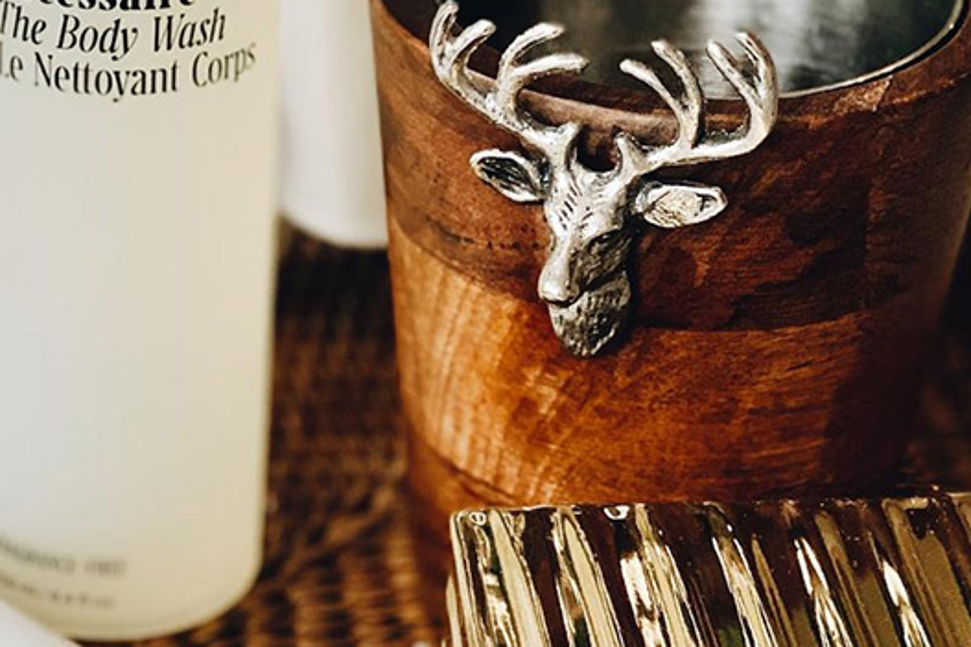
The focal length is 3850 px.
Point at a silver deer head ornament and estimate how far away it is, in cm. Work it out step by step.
Pixel: (610, 185)
Edge pixels: (441, 8), (678, 229)
Apparent size = √((678 - 441)² + (229 - 8)²) = 324 px
Real size ≈ 5.0 cm
Depth = focal length · real size / apparent size = 3850 · 5.0 / 324 = 59.4 cm
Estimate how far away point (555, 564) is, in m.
0.589
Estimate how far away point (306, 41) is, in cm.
73.7
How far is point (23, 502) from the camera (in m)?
0.679
